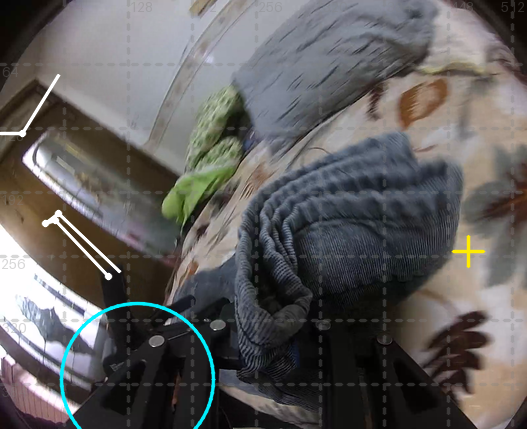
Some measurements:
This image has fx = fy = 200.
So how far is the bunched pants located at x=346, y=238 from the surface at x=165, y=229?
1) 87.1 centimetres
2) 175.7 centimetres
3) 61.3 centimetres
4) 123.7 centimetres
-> 4
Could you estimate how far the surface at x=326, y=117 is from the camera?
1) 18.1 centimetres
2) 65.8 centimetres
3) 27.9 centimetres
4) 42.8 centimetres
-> 4
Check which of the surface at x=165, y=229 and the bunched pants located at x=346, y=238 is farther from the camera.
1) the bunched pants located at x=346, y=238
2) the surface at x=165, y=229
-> 2
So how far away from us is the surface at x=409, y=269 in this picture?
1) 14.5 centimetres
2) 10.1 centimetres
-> 2
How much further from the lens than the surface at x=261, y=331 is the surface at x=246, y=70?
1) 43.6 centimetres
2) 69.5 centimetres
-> 1
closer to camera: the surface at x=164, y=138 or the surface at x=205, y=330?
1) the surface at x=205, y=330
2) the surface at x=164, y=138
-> 1
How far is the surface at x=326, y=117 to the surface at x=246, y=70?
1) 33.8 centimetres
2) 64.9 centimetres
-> 1
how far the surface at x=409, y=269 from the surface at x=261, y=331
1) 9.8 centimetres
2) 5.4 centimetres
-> 1
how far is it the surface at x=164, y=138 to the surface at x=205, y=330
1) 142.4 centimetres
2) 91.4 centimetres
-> 1
